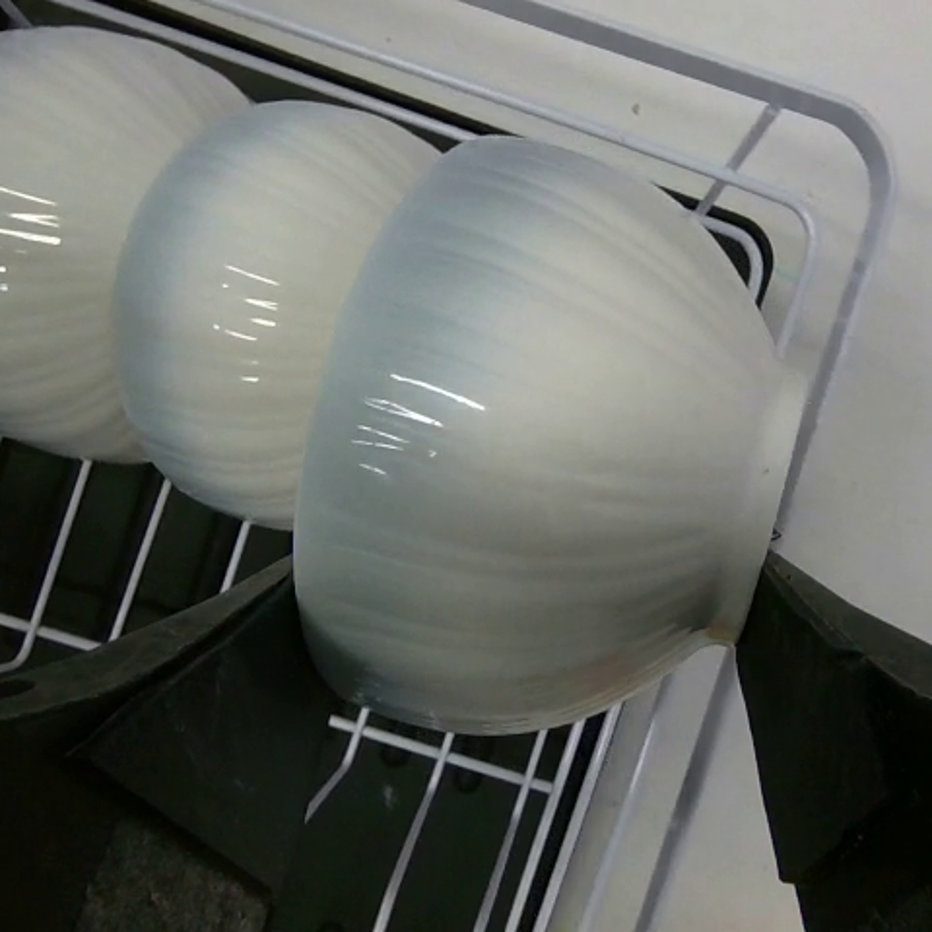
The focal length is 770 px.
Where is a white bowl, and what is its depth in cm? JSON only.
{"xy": [251, 233], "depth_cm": 16.5}
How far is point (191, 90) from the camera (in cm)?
18.8
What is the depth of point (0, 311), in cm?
17.2
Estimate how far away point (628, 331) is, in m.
0.110
